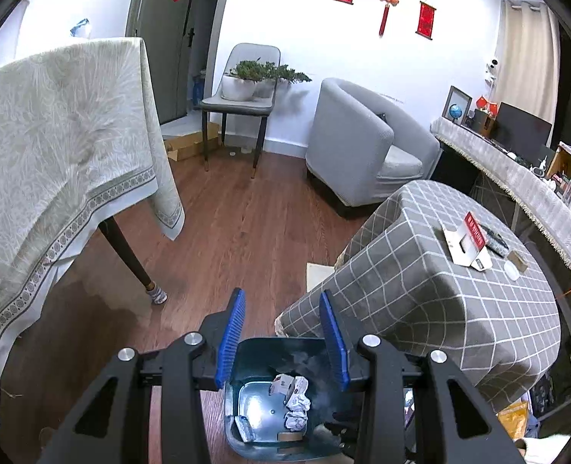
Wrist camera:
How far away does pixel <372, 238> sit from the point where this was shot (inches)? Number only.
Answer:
18.6
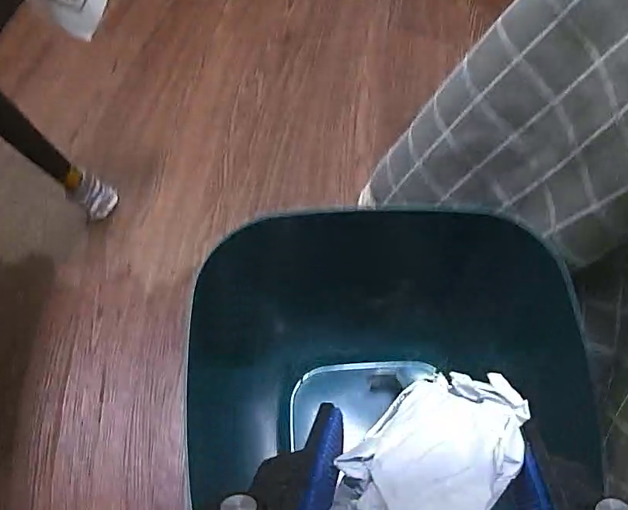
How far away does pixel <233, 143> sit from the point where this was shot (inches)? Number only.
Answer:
27.2
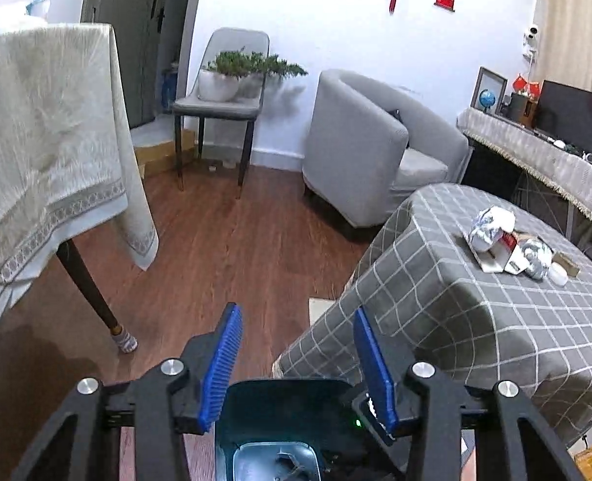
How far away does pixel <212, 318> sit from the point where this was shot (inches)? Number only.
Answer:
32.4
